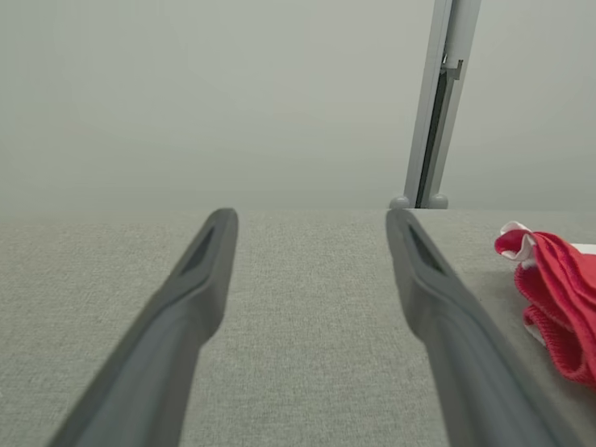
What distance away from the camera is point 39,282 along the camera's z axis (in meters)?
0.330

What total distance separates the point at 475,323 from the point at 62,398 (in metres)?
0.250

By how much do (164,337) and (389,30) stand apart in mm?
713

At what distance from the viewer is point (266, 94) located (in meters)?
0.718

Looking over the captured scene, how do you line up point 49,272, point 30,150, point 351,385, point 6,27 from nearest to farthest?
point 351,385 → point 49,272 → point 6,27 → point 30,150

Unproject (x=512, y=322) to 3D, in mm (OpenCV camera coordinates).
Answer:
(161, 74, 282)

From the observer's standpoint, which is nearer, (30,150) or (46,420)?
(46,420)

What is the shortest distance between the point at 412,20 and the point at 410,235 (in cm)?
68.4

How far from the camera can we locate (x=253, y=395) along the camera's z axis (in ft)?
0.767

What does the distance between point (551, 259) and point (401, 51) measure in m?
0.547

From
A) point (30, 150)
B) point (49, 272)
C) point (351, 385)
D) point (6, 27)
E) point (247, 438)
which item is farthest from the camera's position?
point (30, 150)

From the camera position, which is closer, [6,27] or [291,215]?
[291,215]

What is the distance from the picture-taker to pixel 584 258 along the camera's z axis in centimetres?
24.7

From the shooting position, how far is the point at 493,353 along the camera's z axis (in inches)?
2.51

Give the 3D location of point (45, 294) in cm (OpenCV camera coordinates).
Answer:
(-19.8, 5.5, 31.6)

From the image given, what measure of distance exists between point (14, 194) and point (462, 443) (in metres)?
0.973

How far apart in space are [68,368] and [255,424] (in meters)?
0.127

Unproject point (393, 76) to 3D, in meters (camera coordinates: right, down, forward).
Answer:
(0.174, -0.271, 0.700)

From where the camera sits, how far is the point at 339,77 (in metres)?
0.702

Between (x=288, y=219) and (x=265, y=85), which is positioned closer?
(x=288, y=219)

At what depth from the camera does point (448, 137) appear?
2.529 ft

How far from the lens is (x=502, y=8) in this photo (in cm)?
64.3

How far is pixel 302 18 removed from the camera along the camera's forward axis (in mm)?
653
